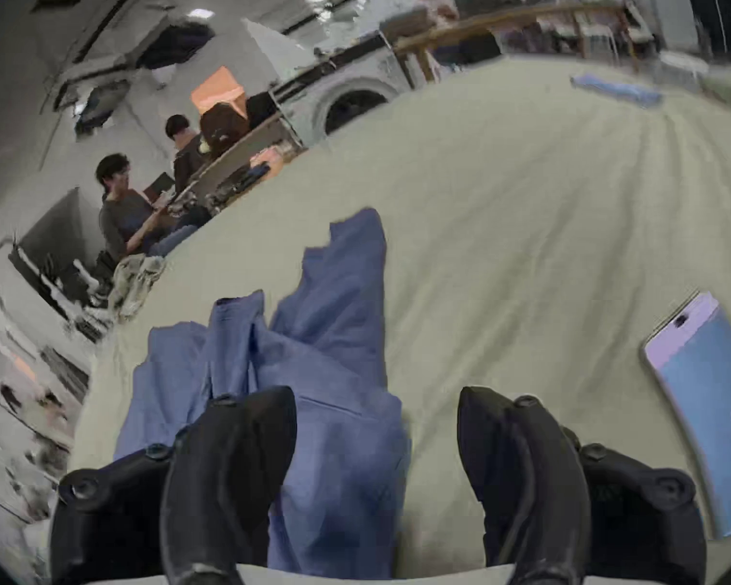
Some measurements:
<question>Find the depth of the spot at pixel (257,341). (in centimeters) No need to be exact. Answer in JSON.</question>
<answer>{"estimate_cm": 24}</answer>
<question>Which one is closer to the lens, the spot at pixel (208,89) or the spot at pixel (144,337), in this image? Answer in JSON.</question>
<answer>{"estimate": "spot at pixel (144,337)"}</answer>
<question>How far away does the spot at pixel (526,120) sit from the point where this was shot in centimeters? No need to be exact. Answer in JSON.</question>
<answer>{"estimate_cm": 30}</answer>
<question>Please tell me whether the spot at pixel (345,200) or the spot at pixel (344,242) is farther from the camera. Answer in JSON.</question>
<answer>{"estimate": "spot at pixel (345,200)"}</answer>
